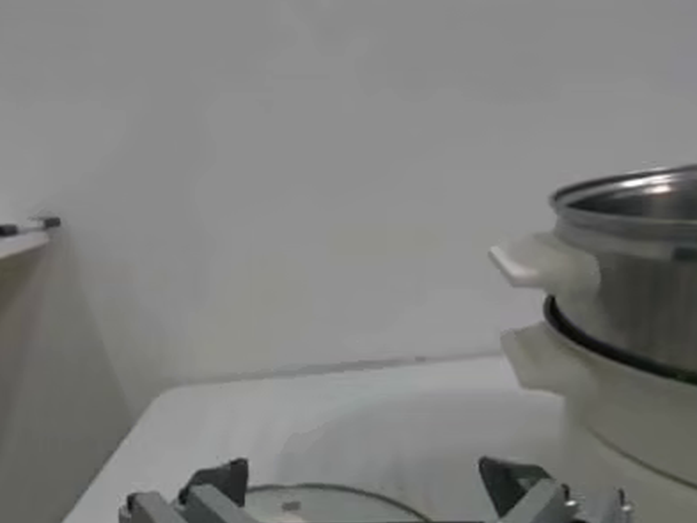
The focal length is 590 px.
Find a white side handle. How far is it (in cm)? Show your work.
Pixel: (540, 263)
Edge pixels: (495, 264), (596, 264)
Size in the image = 596 − 495 = 101 px
Real size ≈ 5.7 cm
Depth = focal length × real size ÷ size in the image = 590 × 5.7 ÷ 101 = 33.3 cm
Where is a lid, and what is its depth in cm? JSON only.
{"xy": [300, 504], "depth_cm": 46.5}
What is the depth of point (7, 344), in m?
0.77
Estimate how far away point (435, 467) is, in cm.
50.0
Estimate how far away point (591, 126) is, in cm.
64.3
